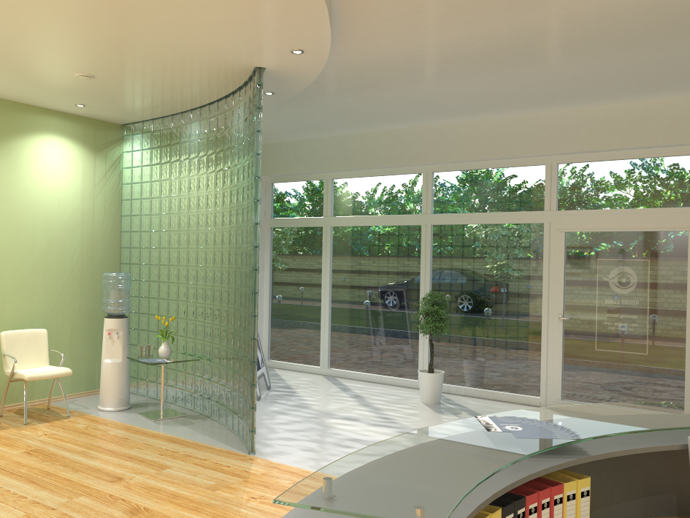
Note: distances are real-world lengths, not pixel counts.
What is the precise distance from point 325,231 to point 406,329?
192 cm

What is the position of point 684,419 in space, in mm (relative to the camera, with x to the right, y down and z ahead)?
(1249, 591, 2396)

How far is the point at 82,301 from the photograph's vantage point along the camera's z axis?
7.71 metres

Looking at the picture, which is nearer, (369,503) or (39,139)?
(369,503)

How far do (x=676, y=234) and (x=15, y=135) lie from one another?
723 centimetres

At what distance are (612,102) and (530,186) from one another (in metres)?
1.31

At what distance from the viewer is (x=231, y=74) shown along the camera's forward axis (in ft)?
19.1

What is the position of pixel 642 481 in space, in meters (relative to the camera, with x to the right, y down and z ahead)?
(1.17, 0.87, 2.55)

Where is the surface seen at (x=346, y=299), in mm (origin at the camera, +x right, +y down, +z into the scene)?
(21, 584, 9404)

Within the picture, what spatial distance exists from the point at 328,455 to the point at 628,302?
153 inches

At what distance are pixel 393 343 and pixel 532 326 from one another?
6.47ft

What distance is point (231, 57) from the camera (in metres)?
5.33

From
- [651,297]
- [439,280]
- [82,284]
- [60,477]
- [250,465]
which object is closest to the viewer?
[60,477]

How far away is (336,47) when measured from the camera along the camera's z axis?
5509 mm

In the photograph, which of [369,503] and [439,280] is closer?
[369,503]

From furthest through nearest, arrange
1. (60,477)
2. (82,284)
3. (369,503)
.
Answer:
(82,284), (60,477), (369,503)

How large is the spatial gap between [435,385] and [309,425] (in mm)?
1836

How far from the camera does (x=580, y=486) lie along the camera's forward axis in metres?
2.13

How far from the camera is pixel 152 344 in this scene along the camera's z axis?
25.3 ft

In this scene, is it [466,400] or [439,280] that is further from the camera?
[439,280]

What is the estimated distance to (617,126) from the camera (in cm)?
724

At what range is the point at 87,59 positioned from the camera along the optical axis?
5459 mm

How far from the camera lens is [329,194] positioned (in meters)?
9.58
